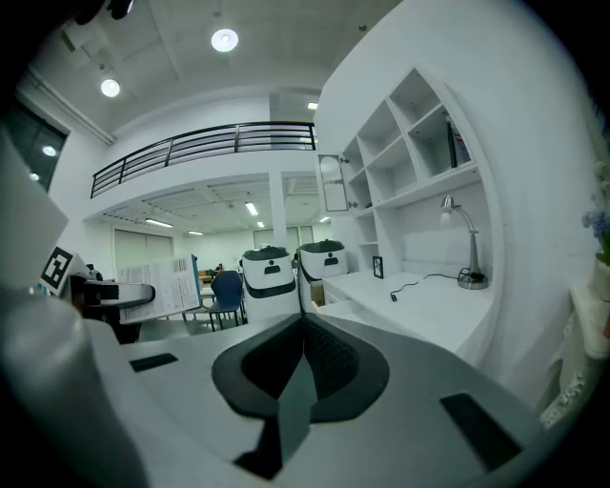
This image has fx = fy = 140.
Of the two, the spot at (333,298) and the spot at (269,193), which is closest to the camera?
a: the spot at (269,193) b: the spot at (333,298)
b

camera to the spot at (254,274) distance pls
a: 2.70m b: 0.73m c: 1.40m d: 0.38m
c

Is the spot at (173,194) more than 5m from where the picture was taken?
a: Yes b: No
b

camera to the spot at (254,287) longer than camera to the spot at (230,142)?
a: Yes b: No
b

